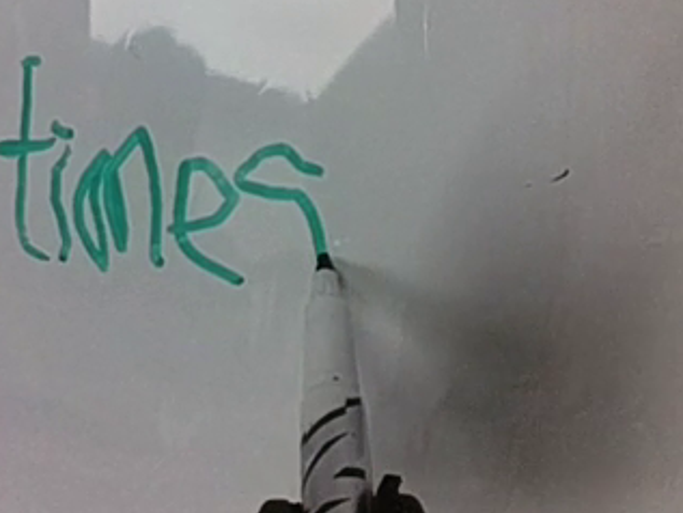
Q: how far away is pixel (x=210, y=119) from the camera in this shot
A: 12.9 cm
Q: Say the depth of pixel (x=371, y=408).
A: 14.6 cm
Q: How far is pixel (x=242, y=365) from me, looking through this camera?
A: 14.8 cm
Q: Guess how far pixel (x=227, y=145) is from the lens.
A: 13.0 cm
